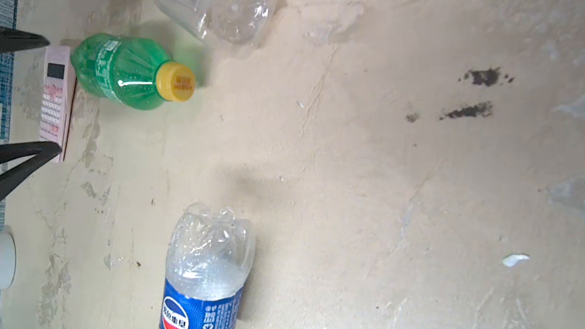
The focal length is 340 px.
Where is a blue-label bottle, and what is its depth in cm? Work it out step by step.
Pixel: (202, 299)
Endpoints: (162, 303), (237, 320)
Size in the image = sqrt((237 - 162)**2 + (320 - 303)**2) = 77 px
Real size ~ 5.3 cm
Depth = focal length * real size / size in the image = 340 * 5.3 / 77 = 23.4 cm
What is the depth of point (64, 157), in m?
0.481
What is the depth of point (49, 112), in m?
0.488
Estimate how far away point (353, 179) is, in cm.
21.9
